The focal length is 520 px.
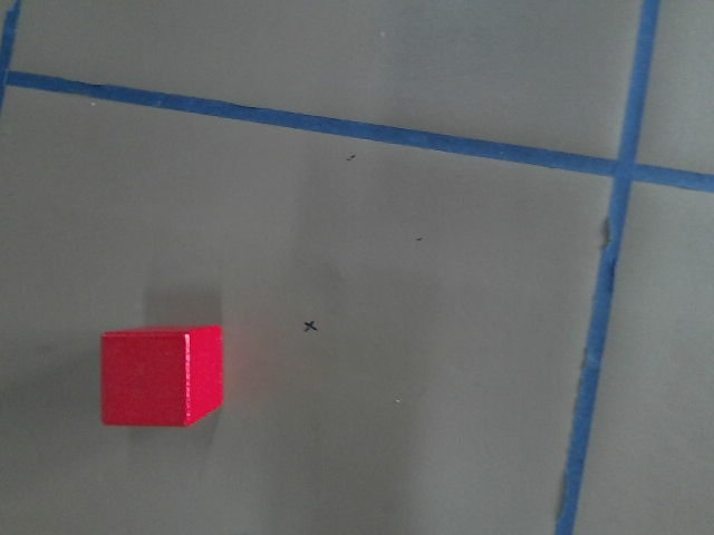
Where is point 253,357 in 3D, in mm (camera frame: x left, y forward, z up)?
(65, 319, -57)

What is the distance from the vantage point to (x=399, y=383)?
1.016 ft

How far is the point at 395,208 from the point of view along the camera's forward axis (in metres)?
0.313

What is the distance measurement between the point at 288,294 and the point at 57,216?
162 millimetres

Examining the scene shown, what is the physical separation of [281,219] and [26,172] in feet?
0.576

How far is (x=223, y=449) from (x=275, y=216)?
148mm

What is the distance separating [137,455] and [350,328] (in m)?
0.158

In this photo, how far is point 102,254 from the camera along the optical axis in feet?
1.088

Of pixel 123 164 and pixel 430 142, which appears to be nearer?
pixel 430 142

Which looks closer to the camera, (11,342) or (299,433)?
(299,433)

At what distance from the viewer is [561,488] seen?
0.979 feet

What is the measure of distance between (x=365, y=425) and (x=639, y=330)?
0.555ft

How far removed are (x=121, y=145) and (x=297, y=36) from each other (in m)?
0.133

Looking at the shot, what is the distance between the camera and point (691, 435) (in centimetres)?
29.2

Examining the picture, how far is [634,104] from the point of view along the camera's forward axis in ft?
0.987

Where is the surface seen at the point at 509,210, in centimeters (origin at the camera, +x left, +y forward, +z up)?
(-8.9, 30.6, 3.3)

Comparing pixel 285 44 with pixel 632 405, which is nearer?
pixel 632 405

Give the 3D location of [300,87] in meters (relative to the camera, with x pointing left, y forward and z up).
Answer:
(0.036, 0.322, 0.111)

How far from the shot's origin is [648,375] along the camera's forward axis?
0.296 m

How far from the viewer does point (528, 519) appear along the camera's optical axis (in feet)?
0.984

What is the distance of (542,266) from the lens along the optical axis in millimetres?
303
